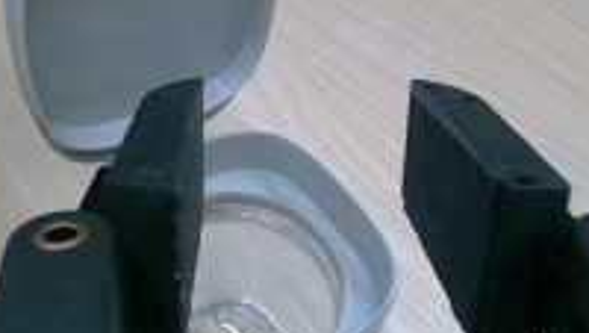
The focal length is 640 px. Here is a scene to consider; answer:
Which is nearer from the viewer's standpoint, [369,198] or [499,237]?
[499,237]

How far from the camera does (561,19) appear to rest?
450mm

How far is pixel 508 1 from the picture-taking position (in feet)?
1.494

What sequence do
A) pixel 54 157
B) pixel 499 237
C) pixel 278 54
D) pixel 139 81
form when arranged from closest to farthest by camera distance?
1. pixel 499 237
2. pixel 139 81
3. pixel 54 157
4. pixel 278 54

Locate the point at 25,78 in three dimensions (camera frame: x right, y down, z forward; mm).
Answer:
(-67, -22, 153)

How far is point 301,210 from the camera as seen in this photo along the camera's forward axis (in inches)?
8.01

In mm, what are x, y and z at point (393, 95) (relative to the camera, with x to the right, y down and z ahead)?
(56, -42, 372)

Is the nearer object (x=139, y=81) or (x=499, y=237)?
(x=499, y=237)

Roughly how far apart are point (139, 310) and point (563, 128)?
1.138 ft

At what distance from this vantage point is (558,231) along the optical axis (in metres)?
0.079

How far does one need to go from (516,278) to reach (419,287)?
0.218 meters

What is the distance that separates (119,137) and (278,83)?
18.7 cm

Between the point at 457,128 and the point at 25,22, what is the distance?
0.108m

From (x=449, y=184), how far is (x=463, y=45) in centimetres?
34.3

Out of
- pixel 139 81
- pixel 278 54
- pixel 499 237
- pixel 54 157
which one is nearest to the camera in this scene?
pixel 499 237

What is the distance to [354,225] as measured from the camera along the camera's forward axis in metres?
0.190

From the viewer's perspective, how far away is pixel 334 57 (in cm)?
38.6

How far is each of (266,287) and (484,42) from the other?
0.239 m

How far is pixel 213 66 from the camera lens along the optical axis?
197 mm

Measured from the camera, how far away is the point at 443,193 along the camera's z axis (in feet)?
0.308

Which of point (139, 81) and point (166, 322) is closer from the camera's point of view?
point (166, 322)

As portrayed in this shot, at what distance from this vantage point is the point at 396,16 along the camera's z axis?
0.425 meters

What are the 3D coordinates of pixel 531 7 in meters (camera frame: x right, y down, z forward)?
(0.168, -0.114, 0.456)
